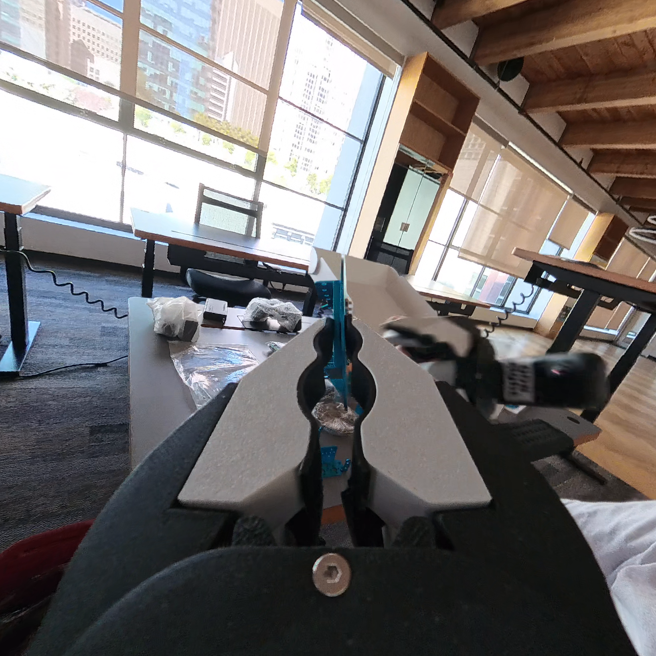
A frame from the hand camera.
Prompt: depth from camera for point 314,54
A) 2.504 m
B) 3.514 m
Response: B

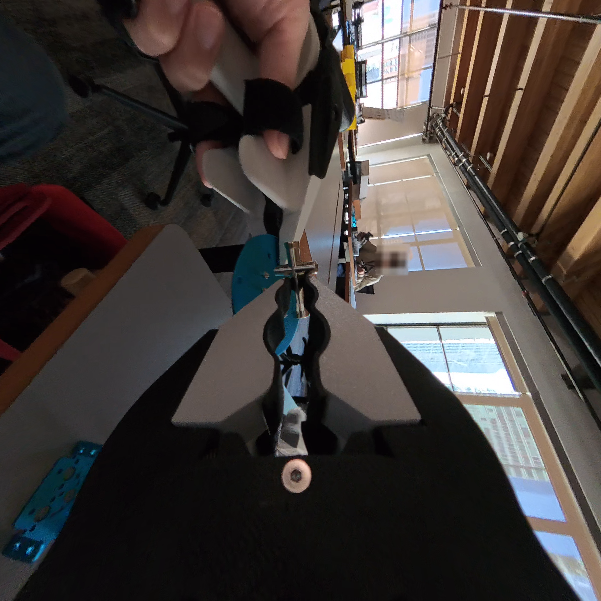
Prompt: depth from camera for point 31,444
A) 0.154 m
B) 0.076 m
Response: A

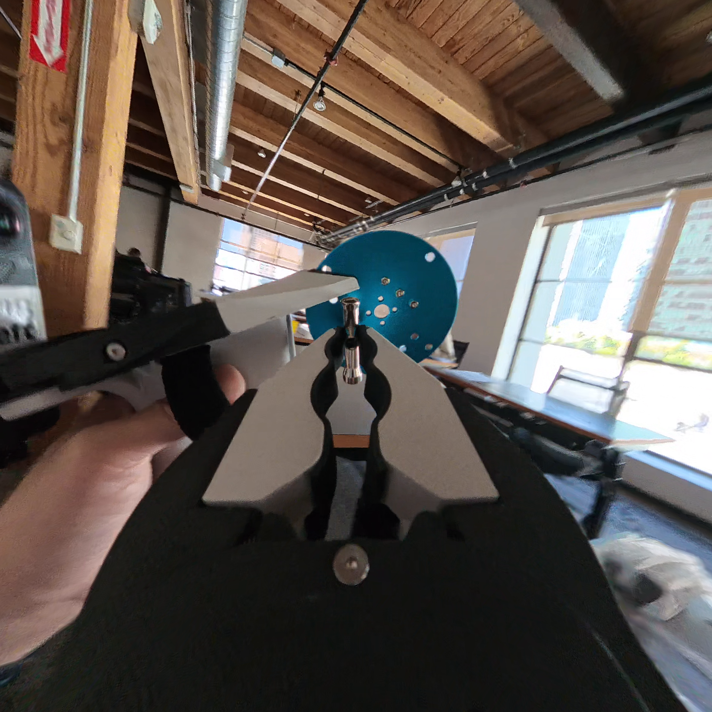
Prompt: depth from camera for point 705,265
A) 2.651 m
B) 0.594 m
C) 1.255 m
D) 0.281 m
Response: A

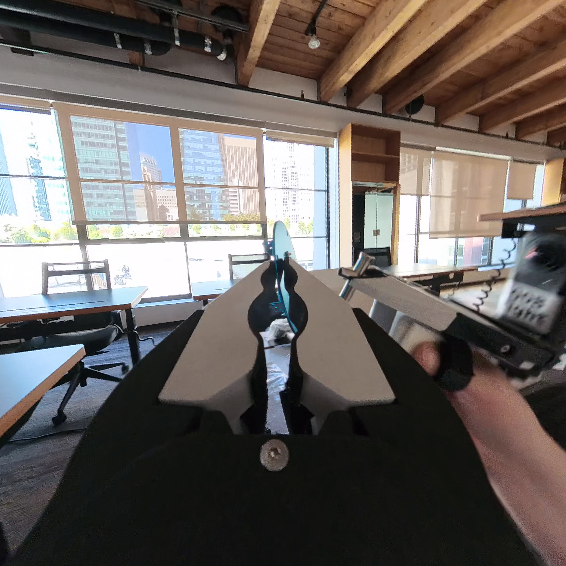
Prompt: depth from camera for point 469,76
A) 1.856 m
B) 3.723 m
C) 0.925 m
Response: B

